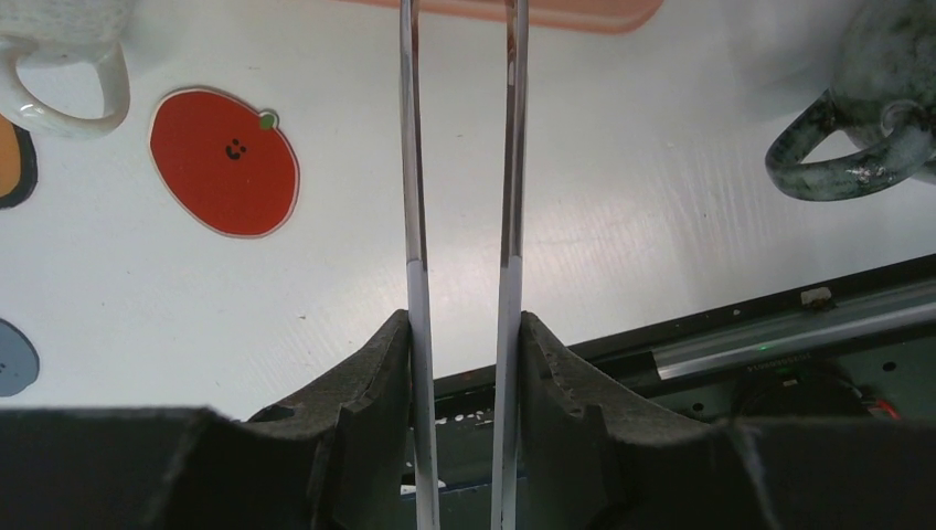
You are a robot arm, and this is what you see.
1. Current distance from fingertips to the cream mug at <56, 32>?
0.206 metres
